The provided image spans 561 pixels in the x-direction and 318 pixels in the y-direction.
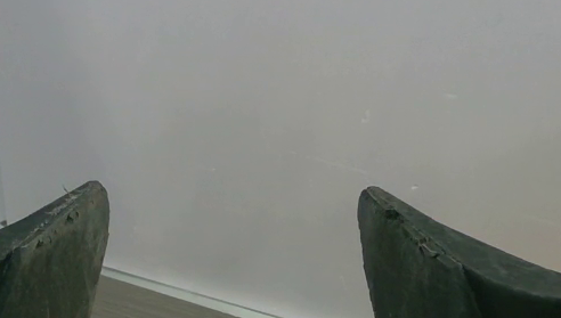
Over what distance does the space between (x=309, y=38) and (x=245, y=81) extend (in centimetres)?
7.0

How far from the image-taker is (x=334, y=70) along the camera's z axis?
1.371ft

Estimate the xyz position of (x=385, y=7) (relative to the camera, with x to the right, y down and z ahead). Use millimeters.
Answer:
(81, -117, 383)

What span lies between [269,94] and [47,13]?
0.213m

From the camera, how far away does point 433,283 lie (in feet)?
0.315

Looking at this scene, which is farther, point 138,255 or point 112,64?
point 138,255

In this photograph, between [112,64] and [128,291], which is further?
[128,291]

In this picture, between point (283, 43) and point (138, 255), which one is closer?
point (283, 43)

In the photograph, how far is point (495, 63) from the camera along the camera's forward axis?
15.64 inches

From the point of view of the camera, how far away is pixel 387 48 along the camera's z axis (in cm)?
40.2

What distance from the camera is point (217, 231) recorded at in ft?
1.792

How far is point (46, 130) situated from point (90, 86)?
0.084 metres

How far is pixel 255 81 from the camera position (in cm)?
43.4

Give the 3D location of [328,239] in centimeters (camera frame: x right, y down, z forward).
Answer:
(5.0, 8.5, 52.9)

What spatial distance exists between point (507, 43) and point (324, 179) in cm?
19.6

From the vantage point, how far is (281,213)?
1.697ft

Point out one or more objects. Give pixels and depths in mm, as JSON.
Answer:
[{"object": "pale back wall", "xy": [327, 33], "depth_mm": 400}]

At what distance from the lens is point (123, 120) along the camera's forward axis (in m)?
0.476
